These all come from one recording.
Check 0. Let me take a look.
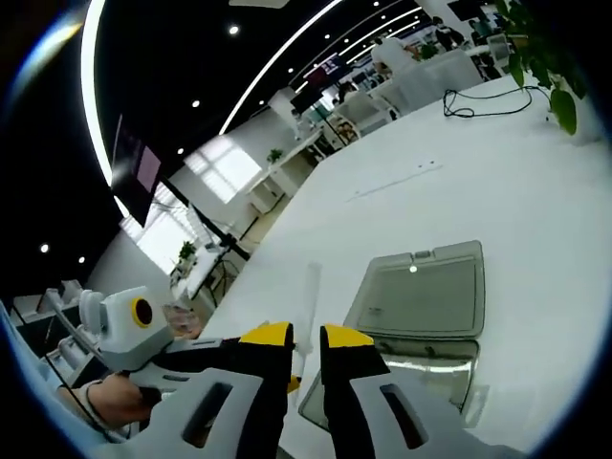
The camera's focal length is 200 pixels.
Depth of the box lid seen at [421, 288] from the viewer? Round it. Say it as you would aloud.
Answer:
Twenty centimetres.
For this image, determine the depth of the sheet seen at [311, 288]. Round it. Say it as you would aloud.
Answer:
Forty centimetres.
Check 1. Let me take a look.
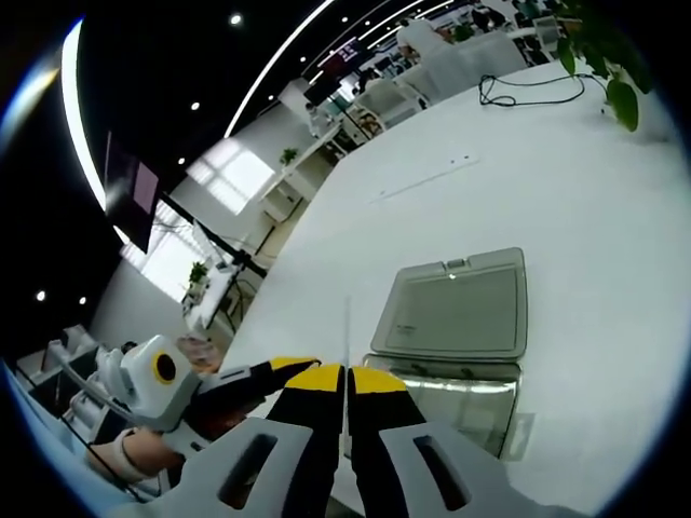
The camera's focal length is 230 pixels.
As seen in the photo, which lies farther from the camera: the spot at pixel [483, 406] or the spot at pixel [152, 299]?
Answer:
The spot at pixel [152, 299].
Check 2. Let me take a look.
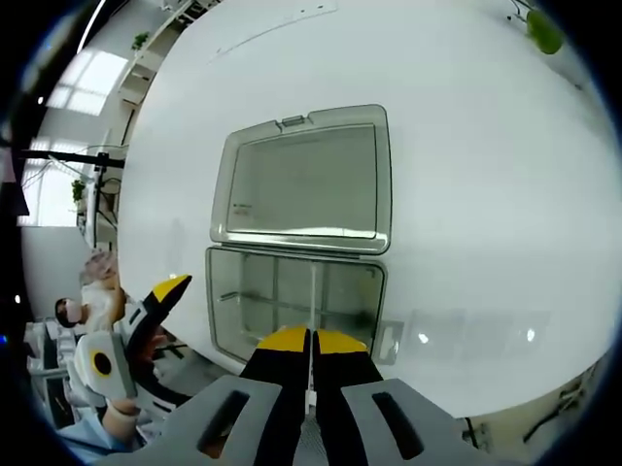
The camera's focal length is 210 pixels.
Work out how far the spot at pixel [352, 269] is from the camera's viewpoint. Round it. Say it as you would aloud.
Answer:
Seventeen centimetres.
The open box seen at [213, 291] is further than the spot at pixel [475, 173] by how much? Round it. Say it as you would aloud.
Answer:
Six centimetres.
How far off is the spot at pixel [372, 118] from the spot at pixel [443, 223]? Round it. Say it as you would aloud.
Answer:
Ten centimetres.
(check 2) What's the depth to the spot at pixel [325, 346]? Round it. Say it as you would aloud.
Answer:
Nine centimetres.
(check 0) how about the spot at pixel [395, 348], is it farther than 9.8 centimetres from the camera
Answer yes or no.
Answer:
Yes.
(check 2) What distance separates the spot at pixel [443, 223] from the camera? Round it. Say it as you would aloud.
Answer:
Fourteen centimetres.
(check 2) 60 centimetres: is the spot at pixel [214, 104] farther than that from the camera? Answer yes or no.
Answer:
No.
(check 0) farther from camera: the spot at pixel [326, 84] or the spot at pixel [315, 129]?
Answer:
The spot at pixel [315, 129].
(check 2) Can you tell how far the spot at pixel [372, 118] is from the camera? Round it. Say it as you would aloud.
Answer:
Fourteen centimetres.
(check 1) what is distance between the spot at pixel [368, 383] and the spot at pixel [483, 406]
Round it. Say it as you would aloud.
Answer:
Fifteen centimetres.
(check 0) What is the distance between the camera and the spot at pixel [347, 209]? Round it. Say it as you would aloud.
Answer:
Fifty-two centimetres.
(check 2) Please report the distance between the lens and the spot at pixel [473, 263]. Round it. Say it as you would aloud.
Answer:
Thirteen centimetres.
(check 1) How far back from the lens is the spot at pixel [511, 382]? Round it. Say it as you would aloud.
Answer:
Fourteen centimetres.
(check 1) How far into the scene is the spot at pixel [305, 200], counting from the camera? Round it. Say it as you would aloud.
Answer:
Four hundred fifty-nine centimetres.
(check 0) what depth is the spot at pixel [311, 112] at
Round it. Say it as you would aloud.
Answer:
Three hundred thirty-five centimetres.
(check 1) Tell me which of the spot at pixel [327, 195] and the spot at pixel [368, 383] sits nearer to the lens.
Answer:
The spot at pixel [368, 383].
